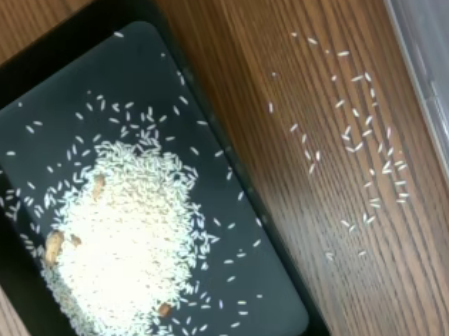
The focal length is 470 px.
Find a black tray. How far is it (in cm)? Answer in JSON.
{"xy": [90, 66], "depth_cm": 31.9}
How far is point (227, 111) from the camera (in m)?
0.312
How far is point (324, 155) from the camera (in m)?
0.307
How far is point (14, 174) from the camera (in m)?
0.347
